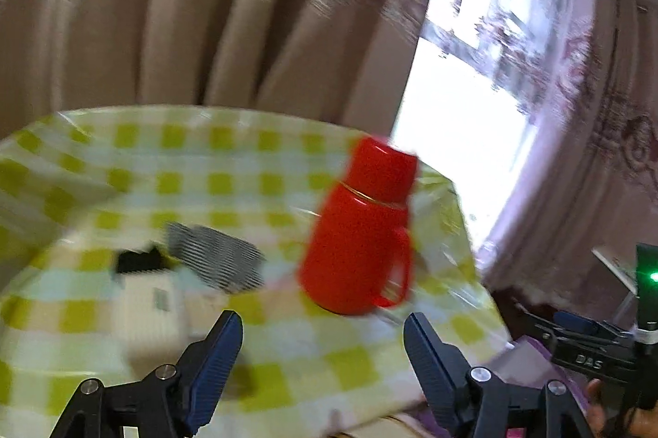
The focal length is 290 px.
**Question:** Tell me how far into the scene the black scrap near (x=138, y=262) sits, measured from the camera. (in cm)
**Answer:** The camera is 33 centimetres from the black scrap near (x=138, y=262).

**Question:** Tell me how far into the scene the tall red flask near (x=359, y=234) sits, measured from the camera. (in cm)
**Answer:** The camera is 33 centimetres from the tall red flask near (x=359, y=234).

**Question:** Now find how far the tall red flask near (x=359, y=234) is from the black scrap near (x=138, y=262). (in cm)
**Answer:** They're about 29 centimetres apart.

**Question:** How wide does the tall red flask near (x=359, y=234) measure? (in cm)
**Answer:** About 12 centimetres.

